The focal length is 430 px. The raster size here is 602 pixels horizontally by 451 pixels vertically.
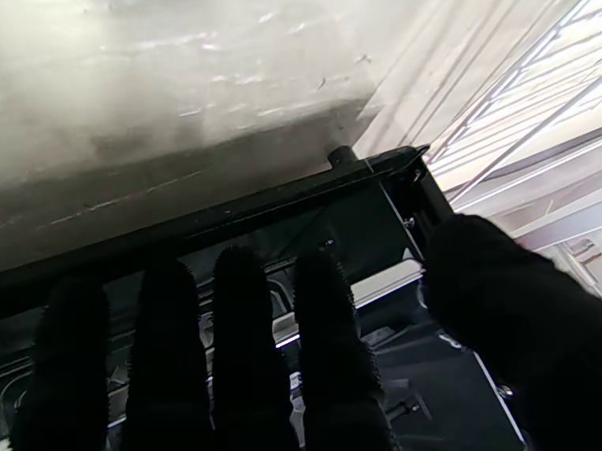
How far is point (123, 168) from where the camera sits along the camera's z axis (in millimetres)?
165

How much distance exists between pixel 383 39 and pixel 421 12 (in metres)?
0.02

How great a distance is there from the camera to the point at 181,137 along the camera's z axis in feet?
0.53

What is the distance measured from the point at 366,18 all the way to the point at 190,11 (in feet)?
0.21

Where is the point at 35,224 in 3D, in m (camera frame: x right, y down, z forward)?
(-0.108, 0.000, 0.171)

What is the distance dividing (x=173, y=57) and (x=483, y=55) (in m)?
0.16

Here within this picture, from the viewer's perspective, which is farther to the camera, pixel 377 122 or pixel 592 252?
pixel 592 252

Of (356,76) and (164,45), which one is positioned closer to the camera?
(164,45)

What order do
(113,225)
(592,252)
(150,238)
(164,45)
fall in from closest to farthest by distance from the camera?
(164,45) < (150,238) < (113,225) < (592,252)

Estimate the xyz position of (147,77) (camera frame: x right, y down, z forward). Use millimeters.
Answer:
(-46, -44, 127)

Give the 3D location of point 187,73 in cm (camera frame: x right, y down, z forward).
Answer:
(-3.5, -4.7, 13.2)

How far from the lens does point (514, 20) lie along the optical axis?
19.8cm

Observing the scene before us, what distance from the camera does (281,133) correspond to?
0.647 ft

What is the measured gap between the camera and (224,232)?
164mm

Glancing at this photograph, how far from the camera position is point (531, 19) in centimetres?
20.4

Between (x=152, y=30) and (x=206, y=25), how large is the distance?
0.01 meters

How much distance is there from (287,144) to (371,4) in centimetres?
8.1

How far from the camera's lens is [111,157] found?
155 mm

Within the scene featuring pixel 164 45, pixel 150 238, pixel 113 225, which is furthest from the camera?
pixel 113 225

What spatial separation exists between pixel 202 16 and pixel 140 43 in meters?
0.02

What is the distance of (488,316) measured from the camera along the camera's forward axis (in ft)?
0.24

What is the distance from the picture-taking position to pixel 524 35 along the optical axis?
21.7 cm

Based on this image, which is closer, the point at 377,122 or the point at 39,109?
the point at 39,109
